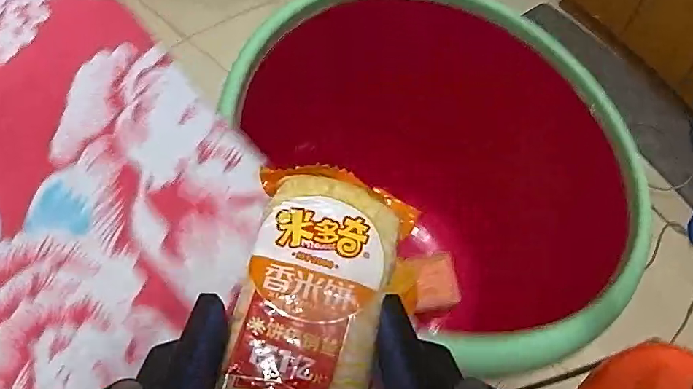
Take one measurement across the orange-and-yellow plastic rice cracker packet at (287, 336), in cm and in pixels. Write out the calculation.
True size ≈ 3.5 cm
Endpoints: (231, 322), (372, 359)
Size in pixels = sqrt((372 - 231)^2 + (359 - 322)^2) = 146 px
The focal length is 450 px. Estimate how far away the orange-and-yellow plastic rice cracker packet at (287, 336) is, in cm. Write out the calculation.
Distance from the camera = focal length * true size / size in pixels = 450 * 3.5 / 146 = 10.8 cm
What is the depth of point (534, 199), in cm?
31.1
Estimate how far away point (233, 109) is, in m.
0.22
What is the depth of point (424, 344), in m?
0.09
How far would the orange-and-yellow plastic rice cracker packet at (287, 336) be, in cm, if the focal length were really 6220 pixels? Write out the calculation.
Distance from the camera = focal length * true size / size in pixels = 6220 * 3.5 / 146 = 149.1 cm
